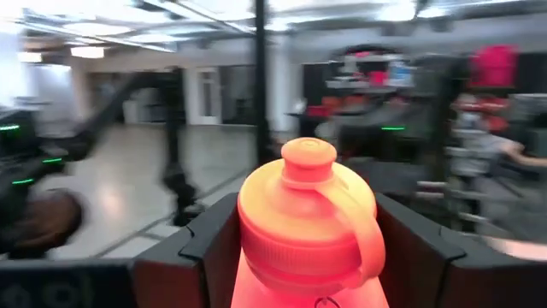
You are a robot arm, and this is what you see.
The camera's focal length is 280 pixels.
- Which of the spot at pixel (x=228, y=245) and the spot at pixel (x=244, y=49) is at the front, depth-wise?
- Pretty sure it's the spot at pixel (x=228, y=245).
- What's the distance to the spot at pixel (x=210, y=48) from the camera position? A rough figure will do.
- About 5.1 m from the camera.
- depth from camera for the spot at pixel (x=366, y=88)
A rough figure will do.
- Somewhere near 2.3 m.
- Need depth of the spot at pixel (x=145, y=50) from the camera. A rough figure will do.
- Looks like 4.9 m.
